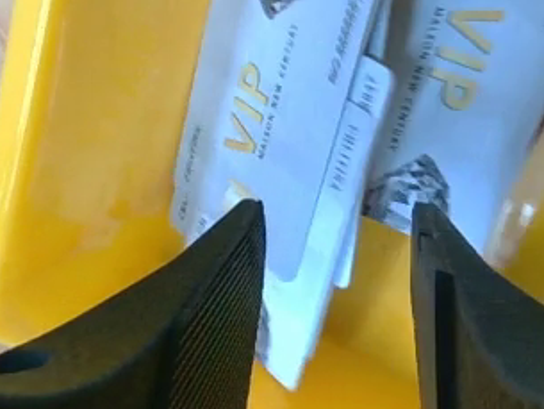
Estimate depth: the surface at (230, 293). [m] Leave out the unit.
0.115
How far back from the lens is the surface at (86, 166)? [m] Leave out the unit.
0.190
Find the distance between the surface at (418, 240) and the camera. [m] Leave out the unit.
0.129
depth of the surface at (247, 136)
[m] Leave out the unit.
0.206
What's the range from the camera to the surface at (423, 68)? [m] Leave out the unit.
0.181
